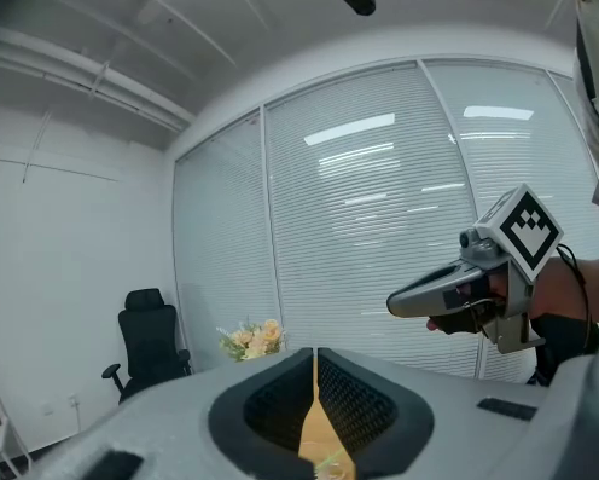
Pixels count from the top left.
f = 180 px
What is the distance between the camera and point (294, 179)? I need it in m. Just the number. 1.060
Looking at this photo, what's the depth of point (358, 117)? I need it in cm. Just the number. 93.0
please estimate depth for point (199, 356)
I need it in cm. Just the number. 133.8
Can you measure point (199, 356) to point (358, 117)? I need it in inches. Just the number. 84.8
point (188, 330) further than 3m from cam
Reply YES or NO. NO
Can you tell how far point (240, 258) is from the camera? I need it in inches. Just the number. 46.1
